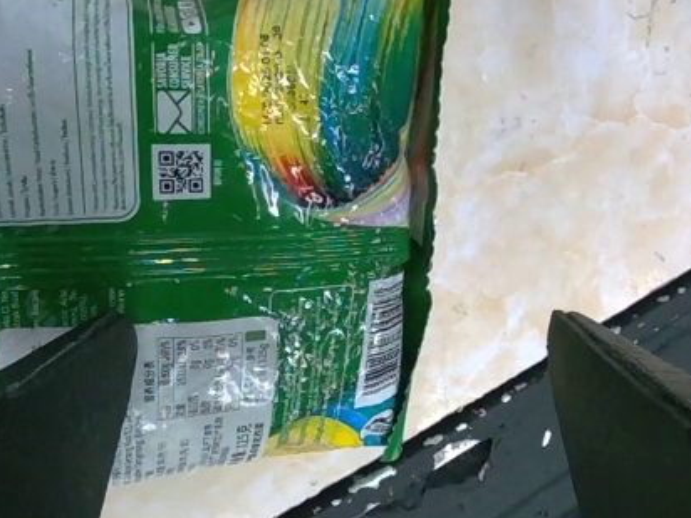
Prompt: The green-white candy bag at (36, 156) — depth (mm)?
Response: approx. 139 mm

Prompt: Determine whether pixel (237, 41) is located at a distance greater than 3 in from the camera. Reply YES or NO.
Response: YES

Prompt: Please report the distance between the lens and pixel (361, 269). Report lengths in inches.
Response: approx. 6.7 in

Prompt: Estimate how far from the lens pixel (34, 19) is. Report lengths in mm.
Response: approx. 133 mm

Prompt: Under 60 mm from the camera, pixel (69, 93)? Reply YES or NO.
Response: NO

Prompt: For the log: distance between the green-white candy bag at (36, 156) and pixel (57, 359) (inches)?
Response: approx. 1.8 in

